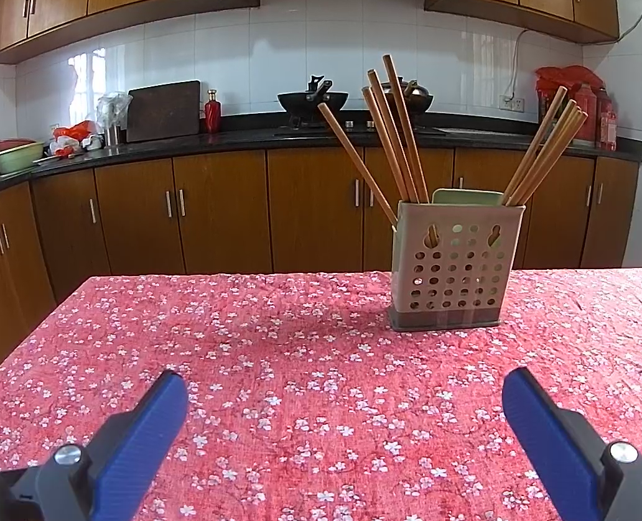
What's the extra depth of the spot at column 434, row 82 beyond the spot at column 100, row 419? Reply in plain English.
Looks like 1.60 metres.
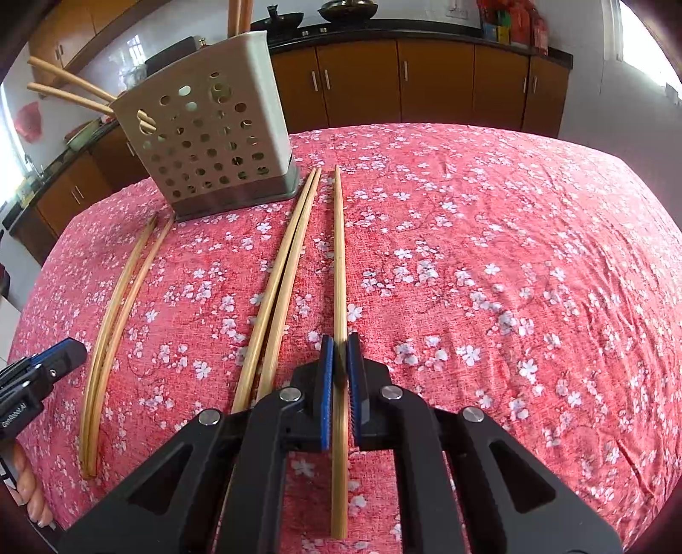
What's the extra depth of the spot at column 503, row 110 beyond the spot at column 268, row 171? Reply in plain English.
Looks like 0.87 metres.
